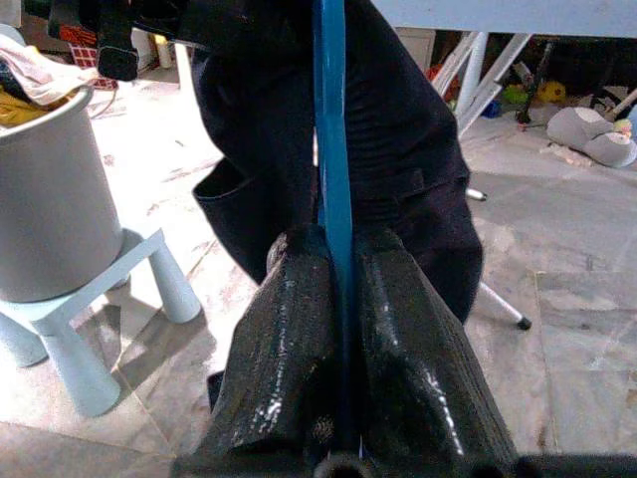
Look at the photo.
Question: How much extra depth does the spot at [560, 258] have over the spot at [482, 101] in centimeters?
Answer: Looks like 42.9 centimetres.

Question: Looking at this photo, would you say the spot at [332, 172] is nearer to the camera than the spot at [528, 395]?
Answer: Yes

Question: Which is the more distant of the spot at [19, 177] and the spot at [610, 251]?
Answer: Farther: the spot at [610, 251]

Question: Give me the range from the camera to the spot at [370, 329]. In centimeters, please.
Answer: I'd say 6.1 centimetres.

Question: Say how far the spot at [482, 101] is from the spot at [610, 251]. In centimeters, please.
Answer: 79.6 centimetres or so.

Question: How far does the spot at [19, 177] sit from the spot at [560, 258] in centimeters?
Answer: It comes to 130.7 centimetres.

